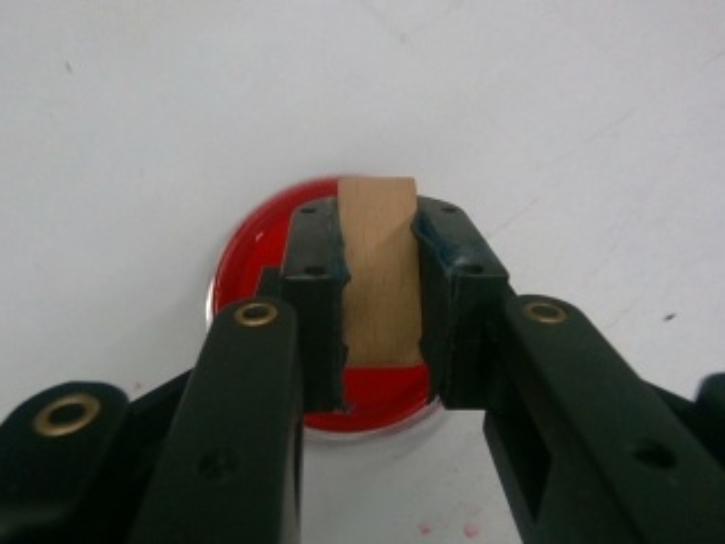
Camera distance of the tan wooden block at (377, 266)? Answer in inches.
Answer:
About 4.0 inches.
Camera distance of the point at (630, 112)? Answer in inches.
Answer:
About 7.2 inches.
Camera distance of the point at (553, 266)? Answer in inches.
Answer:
About 6.4 inches.
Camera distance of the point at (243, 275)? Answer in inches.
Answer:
About 5.6 inches.
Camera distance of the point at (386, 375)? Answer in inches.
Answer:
About 5.3 inches.
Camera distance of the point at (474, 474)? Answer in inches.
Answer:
About 5.5 inches.
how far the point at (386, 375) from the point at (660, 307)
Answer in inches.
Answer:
Around 3.7 inches.
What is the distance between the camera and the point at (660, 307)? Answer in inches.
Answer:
It's roughly 6.2 inches from the lens.
